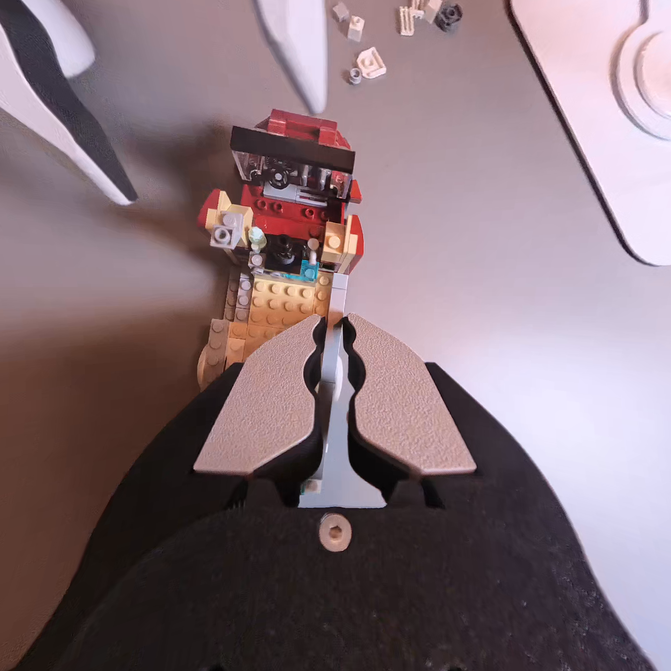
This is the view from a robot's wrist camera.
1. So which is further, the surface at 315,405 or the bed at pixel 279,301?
bed at pixel 279,301
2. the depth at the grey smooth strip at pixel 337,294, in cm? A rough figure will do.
15
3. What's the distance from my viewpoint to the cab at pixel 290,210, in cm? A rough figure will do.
14
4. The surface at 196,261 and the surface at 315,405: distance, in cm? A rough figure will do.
13
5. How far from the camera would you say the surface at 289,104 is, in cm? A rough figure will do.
17
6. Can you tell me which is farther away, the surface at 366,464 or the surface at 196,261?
surface at 196,261
